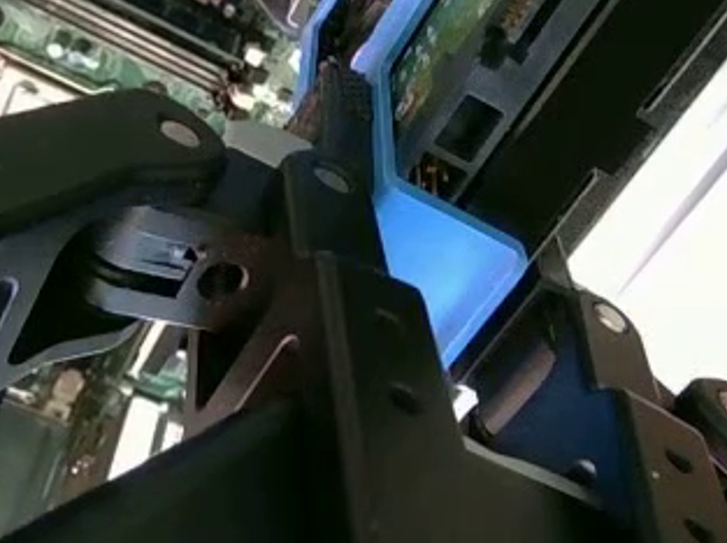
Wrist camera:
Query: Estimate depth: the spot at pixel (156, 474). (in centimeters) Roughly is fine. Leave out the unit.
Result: 7
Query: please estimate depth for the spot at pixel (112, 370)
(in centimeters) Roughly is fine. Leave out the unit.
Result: 48
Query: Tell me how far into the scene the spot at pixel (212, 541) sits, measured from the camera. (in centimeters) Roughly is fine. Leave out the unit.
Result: 7
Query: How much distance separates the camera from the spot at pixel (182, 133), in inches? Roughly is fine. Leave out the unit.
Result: 4
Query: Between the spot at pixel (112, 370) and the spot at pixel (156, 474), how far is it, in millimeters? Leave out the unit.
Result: 423
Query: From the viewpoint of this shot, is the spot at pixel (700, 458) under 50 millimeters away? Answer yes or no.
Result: No.
